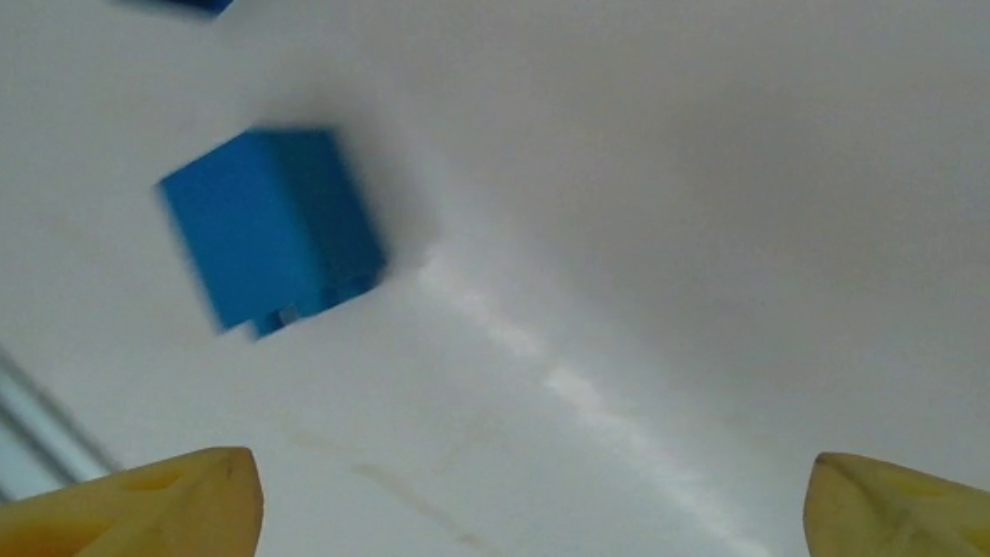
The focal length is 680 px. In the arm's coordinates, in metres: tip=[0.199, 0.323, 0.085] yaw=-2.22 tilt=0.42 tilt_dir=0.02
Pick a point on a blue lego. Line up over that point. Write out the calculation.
Blue lego: pixel (269, 212)
Spot straight below the gripper: (614, 341)
Offset right in the image ≈ -0.071 m
Offset up in the image ≈ 0.031 m
Image right, in the arm's axes = (cos(yaw), sin(yaw)) = (cos(-2.22), sin(-2.22)) = (-0.605, -0.797)
Image up, in the arm's axes = (-sin(yaw), cos(yaw)) = (0.797, -0.605)
Move = offset right · image right + offset up · image up = -0.071 · (-0.605, -0.797) + 0.031 · (0.797, -0.605) = (0.068, 0.038) m
New position = tip + move = (0.199, 0.323) + (0.068, 0.038) = (0.267, 0.361) m
Length of the move = √(0.068² + 0.038²) = 0.078 m
Already lined up (within 0.02 m)? 0.078 ≥ 0.02, so no
